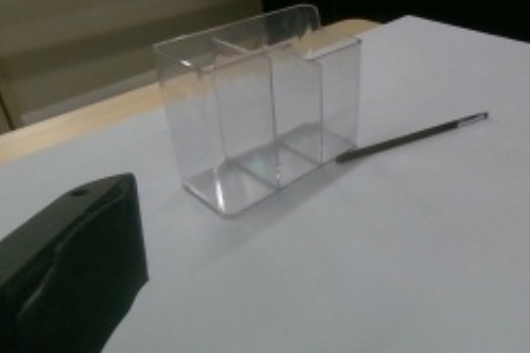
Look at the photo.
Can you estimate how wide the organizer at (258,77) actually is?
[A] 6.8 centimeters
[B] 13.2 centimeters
[B] 13.2 centimeters
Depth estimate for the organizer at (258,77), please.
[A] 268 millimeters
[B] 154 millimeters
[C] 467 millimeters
[A] 268 millimeters
